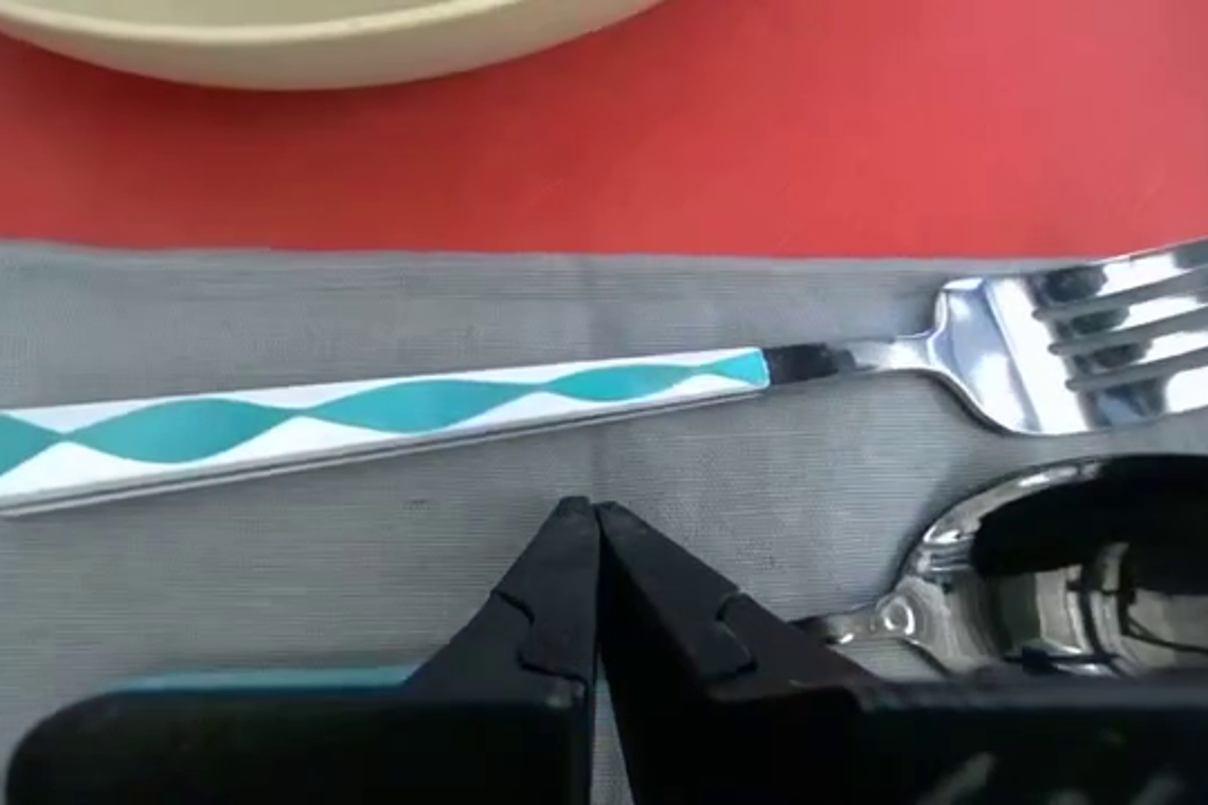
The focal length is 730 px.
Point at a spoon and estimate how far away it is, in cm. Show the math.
Position in the image: (1070, 573)
Opposite edges: (1015, 477), (1015, 667)
Size in the image = 667 - 477 = 190 px
Real size ≈ 2.9 cm
Depth = focal length * real size / size in the image = 730 * 2.9 / 190 = 11.1 cm
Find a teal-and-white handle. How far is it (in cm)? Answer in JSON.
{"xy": [61, 457], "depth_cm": 11.6}
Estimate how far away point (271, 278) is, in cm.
13.5
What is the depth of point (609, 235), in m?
0.136
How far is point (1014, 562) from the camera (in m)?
0.110
